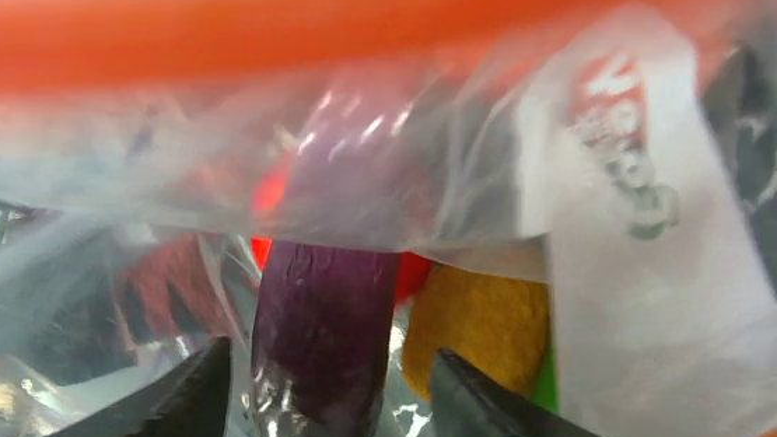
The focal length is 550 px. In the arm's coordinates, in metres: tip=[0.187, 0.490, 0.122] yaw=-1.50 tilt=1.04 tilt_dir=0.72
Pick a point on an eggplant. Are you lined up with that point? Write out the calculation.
Eggplant: pixel (318, 348)
Where the gripper would land if lowered vertically: (524, 306)
Gap right in the image ~ -0.009 m
Gap up in the image ~ -0.001 m
Image right, in the arm's axes = (cos(yaw), sin(yaw)) = (cos(-1.50), sin(-1.50)) = (0.071, -0.997)
Image up, in the arm's axes = (-sin(yaw), cos(yaw)) = (0.997, 0.071)
Move = gap right * image right + gap up * image up = -0.009 * (0.071, -0.997) + (-0.001) * (0.997, 0.071) = (-0.002, 0.009) m
New position = tip + move = (0.187, 0.490) + (-0.002, 0.009) = (0.185, 0.499) m
Distance to move = sqrt((-0.002)**2 + 0.009**2) = 0.009 m
Lined up (within 0.02 m)? 0.009 < 0.02, so yes
